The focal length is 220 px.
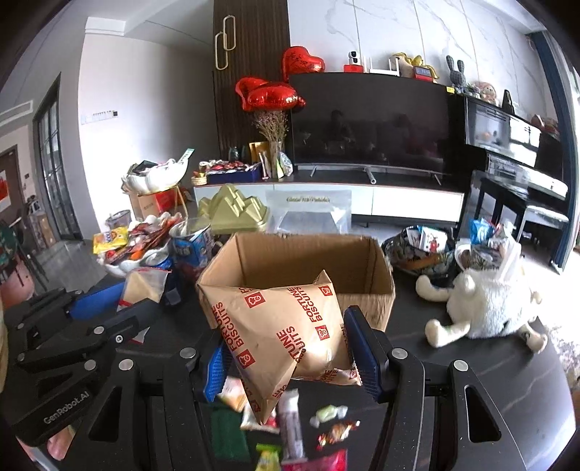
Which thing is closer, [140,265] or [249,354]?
[249,354]

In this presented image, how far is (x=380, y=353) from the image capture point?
0.075 metres

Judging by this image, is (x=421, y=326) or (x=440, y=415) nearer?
(x=440, y=415)

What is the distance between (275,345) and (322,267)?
0.991 feet

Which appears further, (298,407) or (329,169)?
(329,169)

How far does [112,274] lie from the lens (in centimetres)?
40.2

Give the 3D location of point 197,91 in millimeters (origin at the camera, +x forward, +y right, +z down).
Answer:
(2649, -1521, -2510)

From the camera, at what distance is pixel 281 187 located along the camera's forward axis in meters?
1.419

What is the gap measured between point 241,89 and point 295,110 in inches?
17.97

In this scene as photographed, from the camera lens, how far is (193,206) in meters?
2.343

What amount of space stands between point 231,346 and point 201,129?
3805mm

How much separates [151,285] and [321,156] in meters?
1.617

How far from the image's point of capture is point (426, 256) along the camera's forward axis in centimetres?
43.3

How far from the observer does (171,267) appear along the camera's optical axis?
408 millimetres

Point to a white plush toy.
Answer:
(486,308)

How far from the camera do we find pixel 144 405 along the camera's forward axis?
51 millimetres

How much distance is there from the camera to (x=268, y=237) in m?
0.365

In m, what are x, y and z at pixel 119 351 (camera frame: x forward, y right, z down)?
(0.312, -0.352, 0.206)

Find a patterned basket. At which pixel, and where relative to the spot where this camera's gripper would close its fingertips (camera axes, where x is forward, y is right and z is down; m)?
(417, 250), offset (0.318, 0.276, -0.033)
